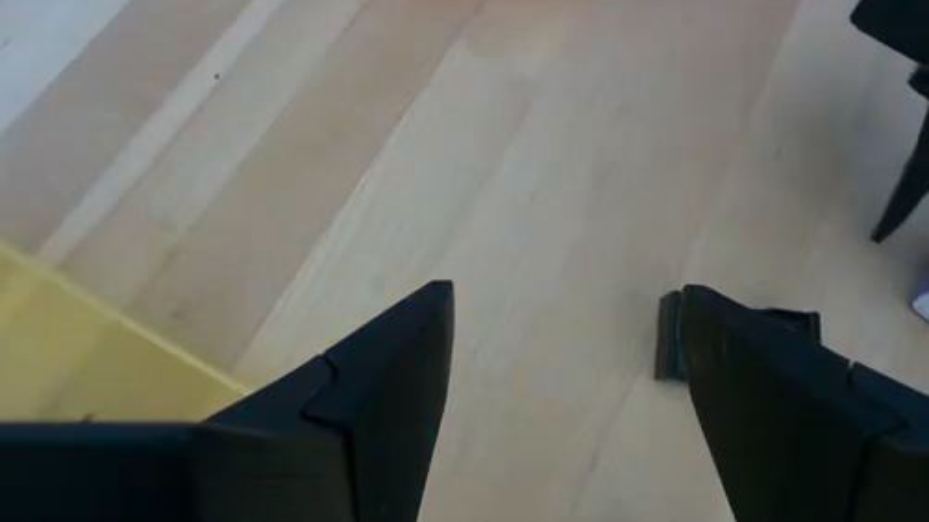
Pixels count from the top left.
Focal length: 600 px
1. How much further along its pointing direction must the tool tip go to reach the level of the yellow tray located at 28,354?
9.4 centimeters
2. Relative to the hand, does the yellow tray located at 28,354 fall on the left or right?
Left
